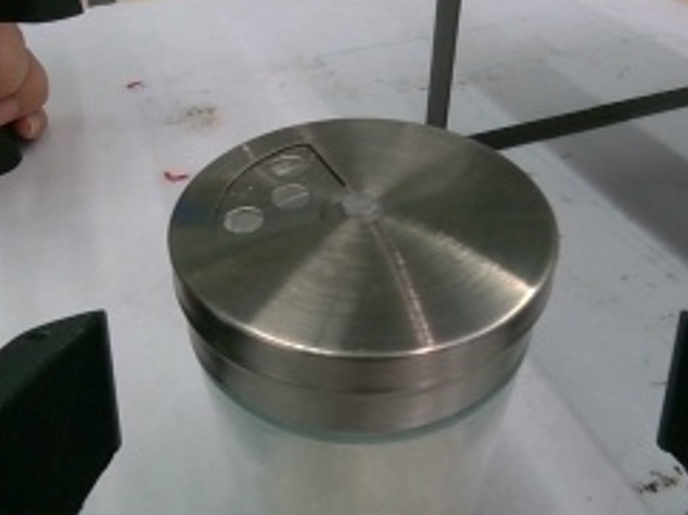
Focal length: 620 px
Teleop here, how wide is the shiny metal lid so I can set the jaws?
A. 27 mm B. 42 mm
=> B
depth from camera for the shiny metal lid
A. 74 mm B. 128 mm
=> A
